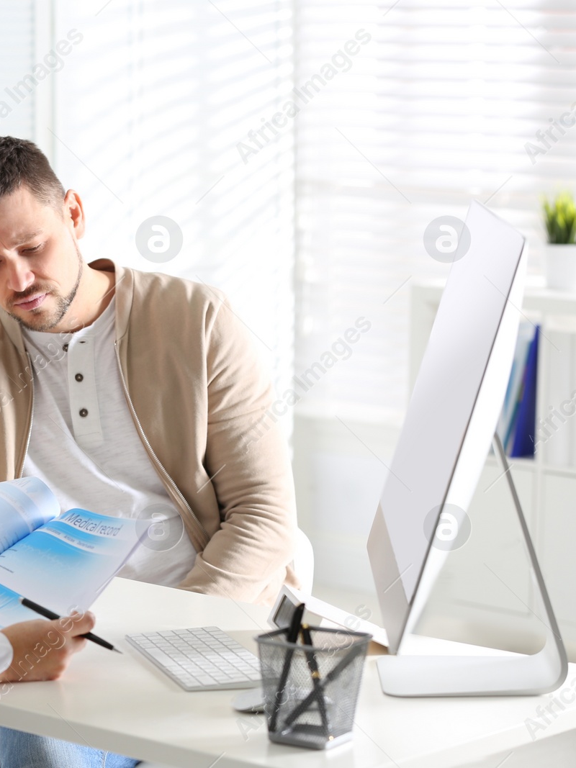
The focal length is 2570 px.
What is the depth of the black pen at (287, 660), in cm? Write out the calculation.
Opposite edges: (301, 603), (268, 729)
True size parallel to the image plane ≈ 13.6 cm
Size in the image = √((301 − 268)² + (729 − 603)²) = 130 px
Depth = focal length × true size ÷ size in the image = 2570 × 13.6 ÷ 130 = 268.9 cm
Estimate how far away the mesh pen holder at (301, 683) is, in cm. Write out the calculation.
Opposite edges: (312, 626), (312, 749)
True size parallel to the image plane ≈ 12.8 cm
Size in the image = 749 − 626 = 123 px
Depth = focal length × true size ÷ size in the image = 2570 × 12.8 ÷ 123 = 267.4 cm
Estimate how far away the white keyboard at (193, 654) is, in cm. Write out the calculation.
Opposite edges: (126, 636), (260, 681)
True size parallel to the image plane ≈ 16.1 cm
Size in the image = √((260 − 126)² + (681 − 636)²) = 141 px
Depth = focal length × true size ÷ size in the image = 2570 × 16.1 ÷ 141 = 293.5 cm
